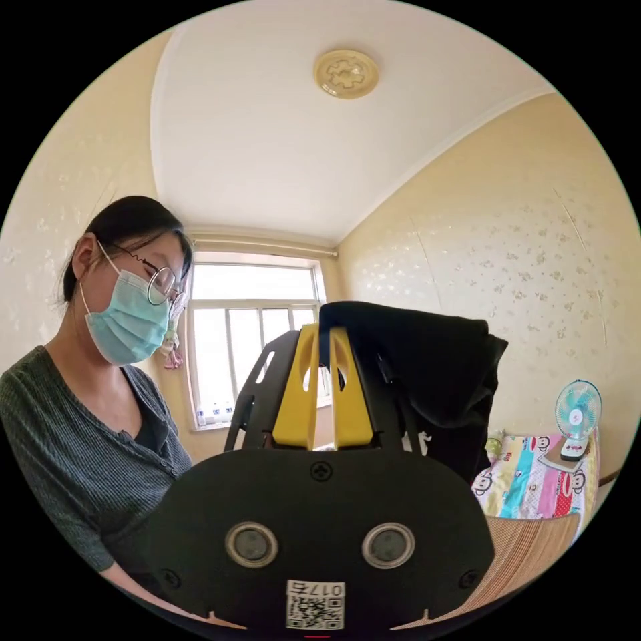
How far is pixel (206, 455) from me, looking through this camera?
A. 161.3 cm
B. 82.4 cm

A.

